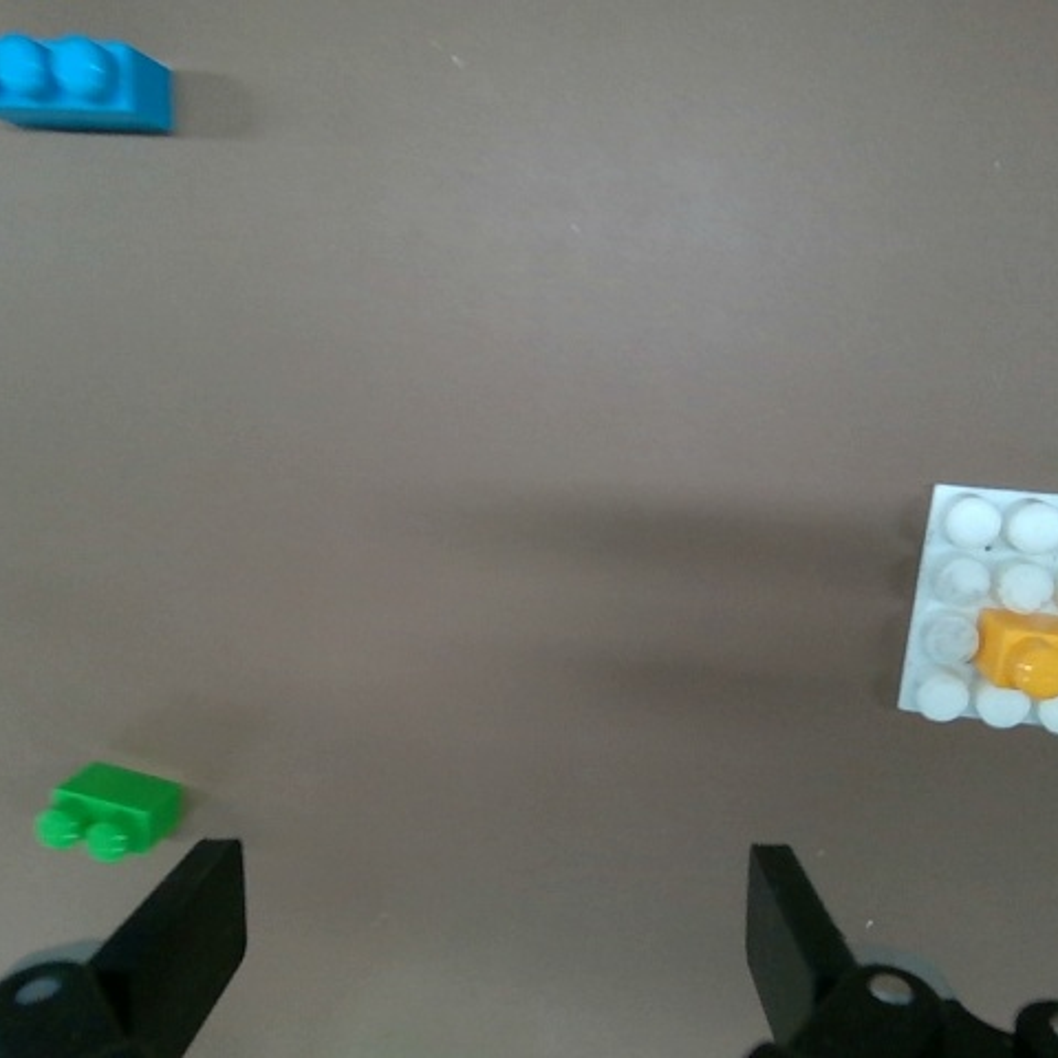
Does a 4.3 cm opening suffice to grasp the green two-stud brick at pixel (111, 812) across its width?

no

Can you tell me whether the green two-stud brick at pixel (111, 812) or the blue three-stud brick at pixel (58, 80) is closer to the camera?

the blue three-stud brick

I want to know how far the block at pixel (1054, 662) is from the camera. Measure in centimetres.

40.7 cm

